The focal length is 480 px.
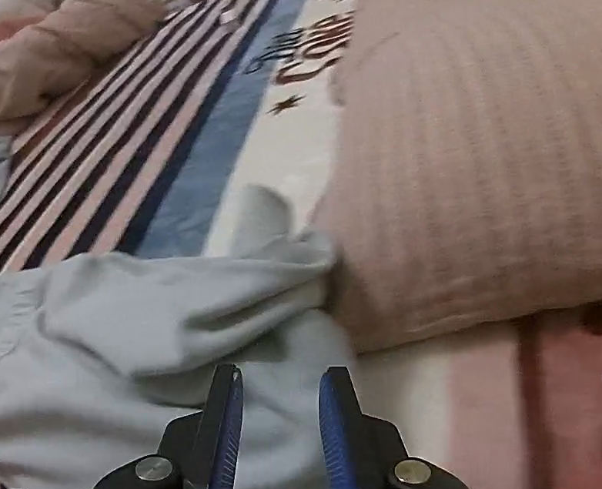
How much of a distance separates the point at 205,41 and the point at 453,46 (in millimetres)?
737

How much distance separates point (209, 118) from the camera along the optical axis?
535 mm

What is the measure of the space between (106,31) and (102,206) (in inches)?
29.51

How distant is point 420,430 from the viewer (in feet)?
0.58

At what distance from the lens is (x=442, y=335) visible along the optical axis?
0.21 m

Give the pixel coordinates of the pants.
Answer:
(145, 344)

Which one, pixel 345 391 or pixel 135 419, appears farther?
pixel 135 419

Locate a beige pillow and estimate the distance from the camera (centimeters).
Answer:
(576, 136), 16.2 centimeters

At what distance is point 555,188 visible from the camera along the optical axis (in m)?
0.17

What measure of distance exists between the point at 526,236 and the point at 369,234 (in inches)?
2.61

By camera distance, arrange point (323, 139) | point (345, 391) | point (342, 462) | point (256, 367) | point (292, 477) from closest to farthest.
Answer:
point (342, 462) → point (345, 391) → point (292, 477) → point (256, 367) → point (323, 139)

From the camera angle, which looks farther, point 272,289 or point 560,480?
point 272,289

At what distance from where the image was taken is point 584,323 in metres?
0.18

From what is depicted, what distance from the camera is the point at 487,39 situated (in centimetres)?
21.5

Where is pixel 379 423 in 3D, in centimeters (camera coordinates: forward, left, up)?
(9.4, -1.7, -3.7)

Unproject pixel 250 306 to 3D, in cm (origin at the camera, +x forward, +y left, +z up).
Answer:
(20.1, 2.1, -2.7)

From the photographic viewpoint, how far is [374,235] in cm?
20.0

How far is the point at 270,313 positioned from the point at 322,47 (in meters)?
0.47

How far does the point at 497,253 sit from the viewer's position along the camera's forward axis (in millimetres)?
176
